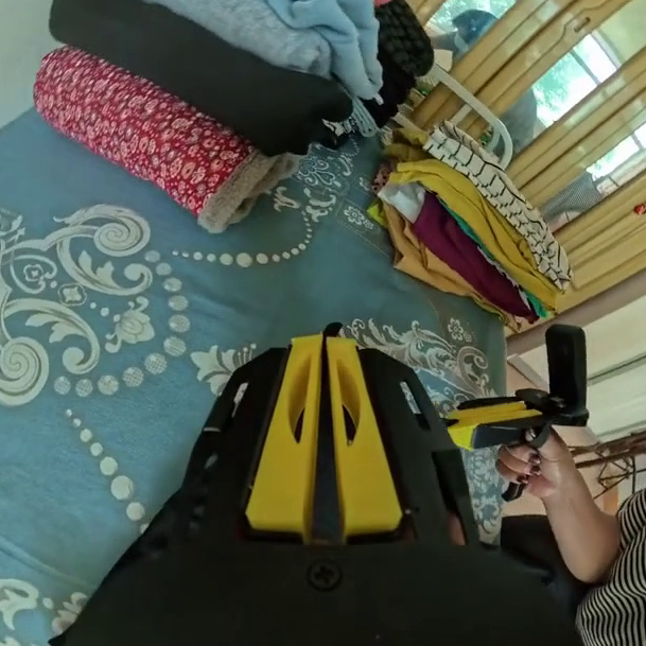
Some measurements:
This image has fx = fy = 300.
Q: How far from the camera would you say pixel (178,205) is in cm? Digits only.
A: 30.4
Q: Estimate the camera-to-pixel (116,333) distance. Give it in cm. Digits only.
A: 22.0
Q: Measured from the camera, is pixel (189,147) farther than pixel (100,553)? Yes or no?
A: yes
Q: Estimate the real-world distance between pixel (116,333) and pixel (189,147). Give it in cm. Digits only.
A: 18.2
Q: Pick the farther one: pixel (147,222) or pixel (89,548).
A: pixel (147,222)
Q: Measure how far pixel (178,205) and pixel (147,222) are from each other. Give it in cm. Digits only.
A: 4.3
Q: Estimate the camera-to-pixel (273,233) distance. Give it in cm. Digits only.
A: 35.2
